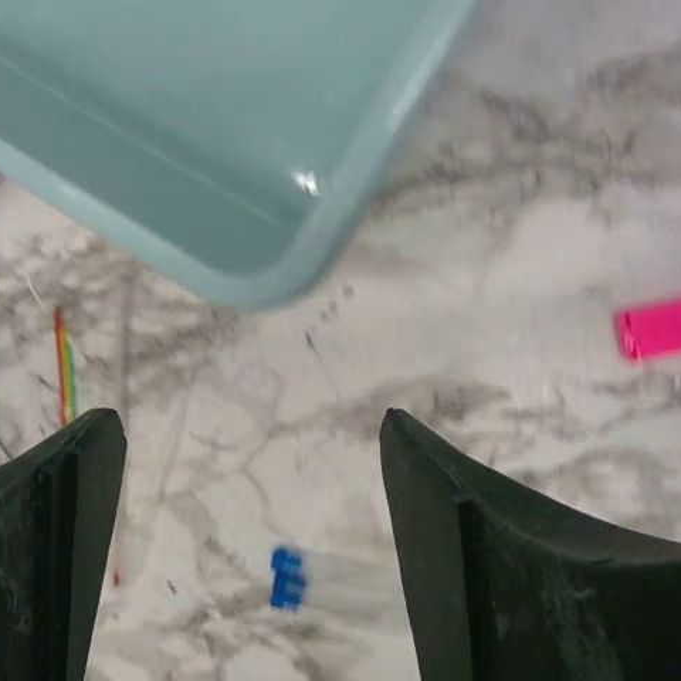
The blue-capped tube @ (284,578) on the left side of the tool?
no
What is the projected distance from the fingertips to the blue-capped tube along the approach direction? Report lengths in cm. A rough figure will do.
5 centimetres
